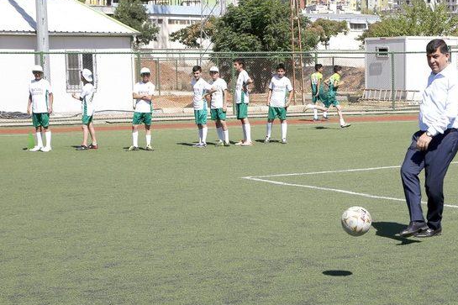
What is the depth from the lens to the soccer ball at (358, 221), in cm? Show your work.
Edge pixels: (340, 221), (371, 221)
True size across the line of sight ≈ 28.6 cm
Size in the image = 371 - 340 = 31 px
Focal length ≈ 910 px
Depth = focal length * true size / size in the image = 910 * 28.6 / 31 = 839.5 cm
